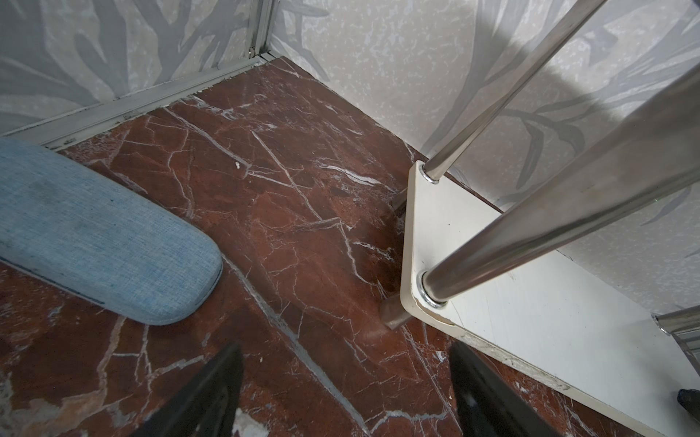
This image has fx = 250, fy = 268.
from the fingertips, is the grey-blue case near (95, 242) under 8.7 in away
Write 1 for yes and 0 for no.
1

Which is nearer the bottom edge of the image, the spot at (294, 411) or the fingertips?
the spot at (294, 411)

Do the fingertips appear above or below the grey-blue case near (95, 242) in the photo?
below

